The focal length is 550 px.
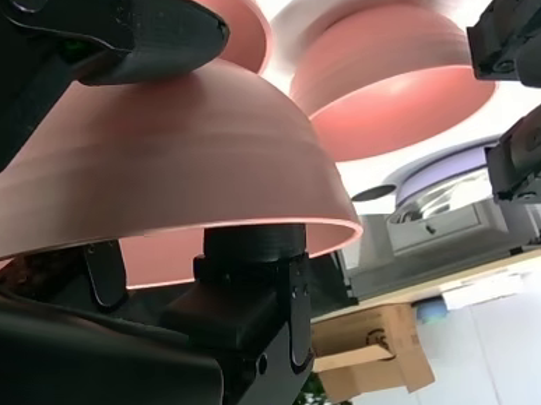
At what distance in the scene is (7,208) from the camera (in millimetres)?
113

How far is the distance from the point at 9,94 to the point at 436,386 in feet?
7.807

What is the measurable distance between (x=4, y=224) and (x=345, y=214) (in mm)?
78

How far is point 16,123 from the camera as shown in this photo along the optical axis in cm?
8.0

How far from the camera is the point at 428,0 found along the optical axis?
1.054 ft

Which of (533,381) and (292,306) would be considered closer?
(292,306)

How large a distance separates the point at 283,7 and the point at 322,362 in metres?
1.872

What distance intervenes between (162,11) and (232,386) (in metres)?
0.075

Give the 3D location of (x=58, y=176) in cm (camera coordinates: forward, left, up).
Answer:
(11.1, 4.4, 0.5)

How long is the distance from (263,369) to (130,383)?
0.051 meters

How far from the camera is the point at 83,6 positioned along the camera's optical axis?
89 millimetres

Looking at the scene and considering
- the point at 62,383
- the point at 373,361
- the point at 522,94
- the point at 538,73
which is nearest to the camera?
the point at 62,383

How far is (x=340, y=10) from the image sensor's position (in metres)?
0.311

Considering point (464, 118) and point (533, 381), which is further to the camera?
point (533, 381)

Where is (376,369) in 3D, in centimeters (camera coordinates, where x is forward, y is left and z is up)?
(206.1, -39.3, -62.2)

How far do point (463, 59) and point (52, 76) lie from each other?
0.230 m

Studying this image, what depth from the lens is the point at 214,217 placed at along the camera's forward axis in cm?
11.0

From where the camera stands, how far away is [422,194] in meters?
0.601

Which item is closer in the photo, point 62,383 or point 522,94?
point 62,383

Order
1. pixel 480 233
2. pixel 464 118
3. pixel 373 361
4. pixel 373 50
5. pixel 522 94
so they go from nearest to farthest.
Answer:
1. pixel 373 50
2. pixel 464 118
3. pixel 522 94
4. pixel 480 233
5. pixel 373 361

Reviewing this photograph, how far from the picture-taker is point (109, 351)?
0.070 meters

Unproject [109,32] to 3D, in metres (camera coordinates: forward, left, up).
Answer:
(0.092, 0.027, 0.029)

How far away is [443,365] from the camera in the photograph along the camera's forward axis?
2.201 m
